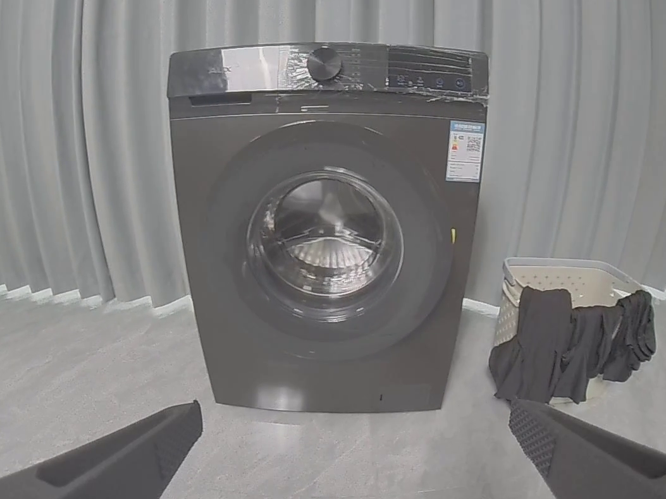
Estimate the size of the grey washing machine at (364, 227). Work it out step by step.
Physical span ≈ 58.4 cm
Opposite edges: (181, 227), (474, 227)
Span in pixels = 474 − 181 = 293 px
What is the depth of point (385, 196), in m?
0.58
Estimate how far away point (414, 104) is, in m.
0.54
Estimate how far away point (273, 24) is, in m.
0.95
